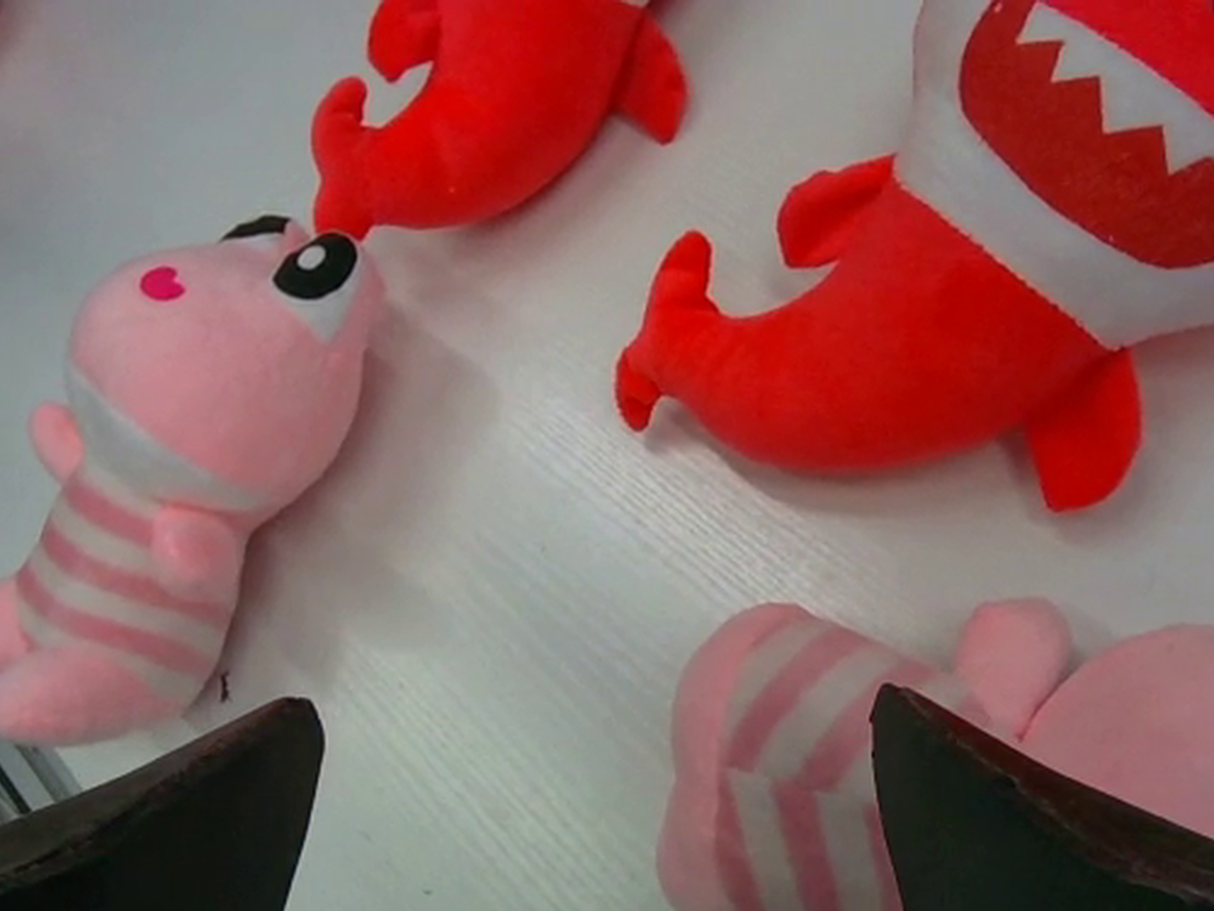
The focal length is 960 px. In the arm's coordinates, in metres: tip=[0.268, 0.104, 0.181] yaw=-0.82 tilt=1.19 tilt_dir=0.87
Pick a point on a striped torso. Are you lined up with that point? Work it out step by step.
Striped torso: pixel (91, 593)
Going straight down, the gripper lands at: (712, 773)
Gap right in the picture ≈ -0.205 m
Gap up in the picture ≈ 0.065 m
Picture right, in the arm's axes = (cos(yaw), sin(yaw)) = (cos(-0.82), sin(-0.82)) = (0.682, -0.731)
Picture up, in the arm's axes = (-sin(yaw), cos(yaw)) = (0.731, 0.682)
Move = gap right × picture right + gap up × picture up = -0.205 × (0.682, -0.731) + 0.065 × (0.731, 0.682) = (-0.092, 0.194) m
Target = tip + move = (0.268, 0.104) + (-0.092, 0.194) = (0.176, 0.298) m
Length of the move = √((-0.092)² + 0.194²) = 0.215 m
Lined up (within 0.02 m)? 0.215 ≥ 0.02, so no
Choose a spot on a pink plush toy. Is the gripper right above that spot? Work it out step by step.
Pink plush toy: pixel (214, 375)
Going straight down, the gripper lands at: (712, 773)
Gap right in the picture ≈ -0.148 m
Gap up in the picture ≈ 0.124 m
Picture right, in the arm's axes = (cos(yaw), sin(yaw)) = (cos(-0.82), sin(-0.82)) = (0.682, -0.731)
Picture up, in the arm's axes = (-sin(yaw), cos(yaw)) = (0.731, 0.682)
Move = gap right × picture right + gap up × picture up = -0.148 × (0.682, -0.731) + 0.124 × (0.731, 0.682) = (-0.010, 0.193) m
Target = tip + move = (0.268, 0.104) + (-0.010, 0.193) = (0.258, 0.297) m
Length of the move = √((-0.010)² + 0.193²) = 0.193 m
Lined up (within 0.02 m)? 0.193 ≥ 0.02, so no
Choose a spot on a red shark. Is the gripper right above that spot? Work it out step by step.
Red shark: pixel (528, 78)
Going straight down, the gripper lands at: (712, 773)
Gap right in the picture ≈ -0.058 m
Gap up in the picture ≈ 0.233 m
Picture right, in the arm's axes = (cos(yaw), sin(yaw)) = (cos(-0.82), sin(-0.82)) = (0.682, -0.731)
Picture up, in the arm's axes = (-sin(yaw), cos(yaw)) = (0.731, 0.682)
Move = gap right × picture right + gap up × picture up = -0.058 × (0.682, -0.731) + 0.233 × (0.731, 0.682) = (0.131, 0.201) m
Target = tip + move = (0.268, 0.104) + (0.131, 0.201) = (0.399, 0.305) m
Length of the move = √(0.131² + 0.201²) = 0.240 m
Lined up (within 0.02 m)? 0.240 ≥ 0.02, so no
